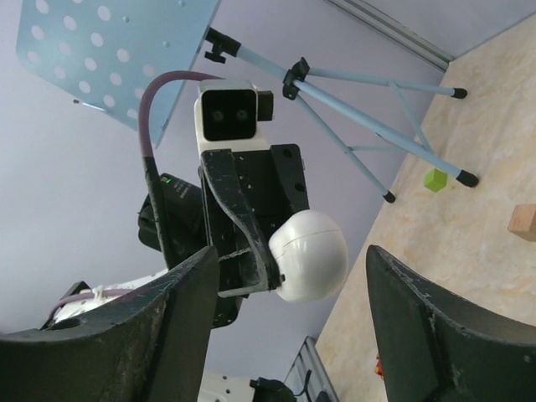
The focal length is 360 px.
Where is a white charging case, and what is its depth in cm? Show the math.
Location: (309, 255)
Endpoints: (301, 211), (316, 299)
Span in pixels = √((316 − 301)² + (299 − 211)²) = 89 px
True span ≈ 3.9 cm
Distance = focal length × true span / span in pixels = 360 × 3.9 / 89 = 15.8 cm
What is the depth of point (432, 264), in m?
0.527
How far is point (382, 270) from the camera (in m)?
0.121
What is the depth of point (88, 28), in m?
0.546
